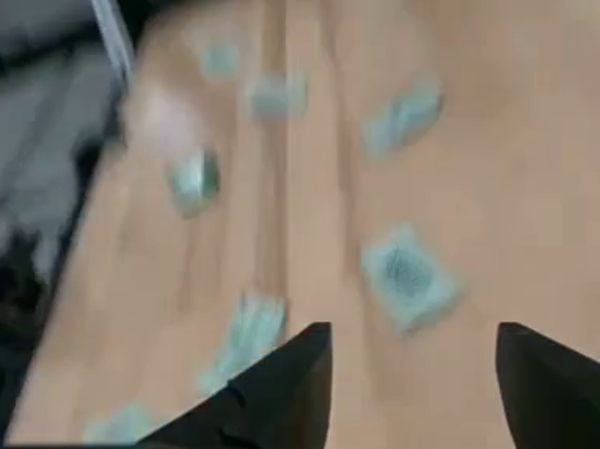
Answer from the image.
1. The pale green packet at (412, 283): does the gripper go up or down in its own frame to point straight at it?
down
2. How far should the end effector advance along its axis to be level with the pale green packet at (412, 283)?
~148 millimetres
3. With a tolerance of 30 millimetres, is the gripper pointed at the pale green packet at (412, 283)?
no
